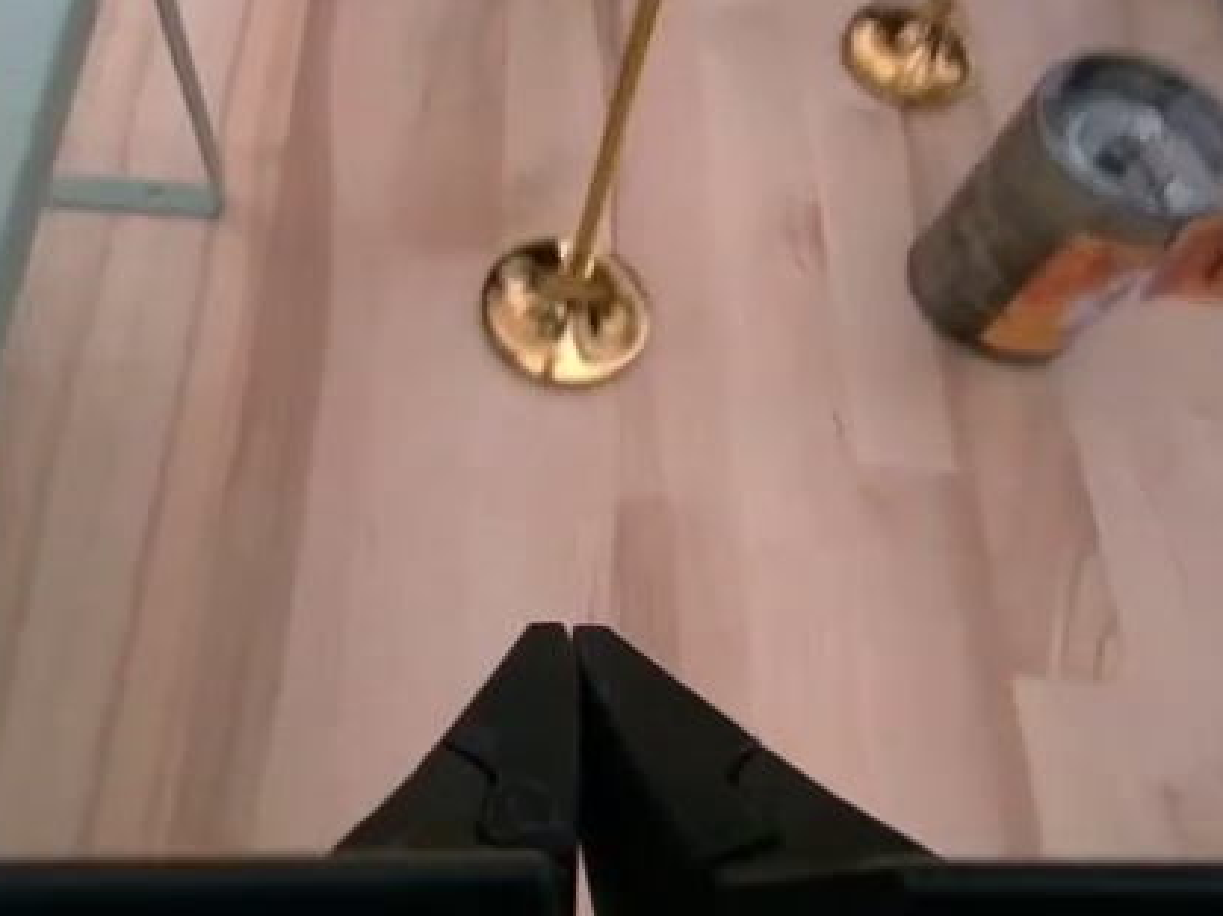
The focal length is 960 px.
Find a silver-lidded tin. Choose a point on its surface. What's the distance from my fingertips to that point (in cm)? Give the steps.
Where the fingertips would meet: at (575, 680), depth ≈ 11.0 cm
Silver-lidded tin: at (1112, 163), depth ≈ 31.8 cm
Ahead = object depth − fingertip depth = 31.8 − 11.0 = 20.8 cm
Right of the fingertips ≈ 20.0 cm
Down from the fingertips ≈ -13.6 cm
Total distance = √(ahead² + right² + down²) = √(20.8² + 20.0² + (-13.6)²) = 31.9 cm
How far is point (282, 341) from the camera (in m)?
0.364
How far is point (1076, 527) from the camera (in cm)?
36.4
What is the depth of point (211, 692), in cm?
30.8
